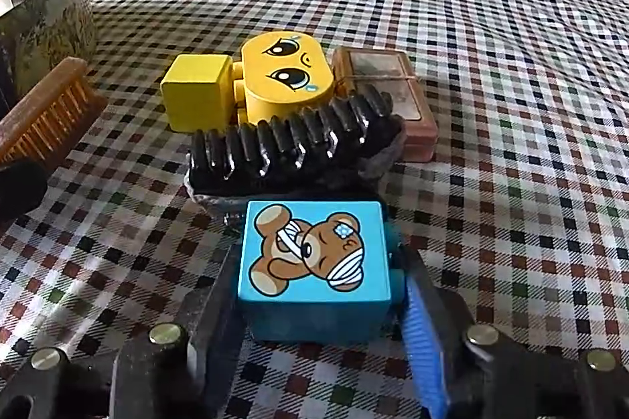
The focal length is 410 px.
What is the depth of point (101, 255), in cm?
13.7
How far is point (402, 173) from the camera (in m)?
0.17
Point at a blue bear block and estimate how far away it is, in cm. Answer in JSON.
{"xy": [313, 278], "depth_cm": 9.7}
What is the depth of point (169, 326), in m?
0.08
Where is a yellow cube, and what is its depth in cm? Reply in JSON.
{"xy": [198, 82], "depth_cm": 17.3}
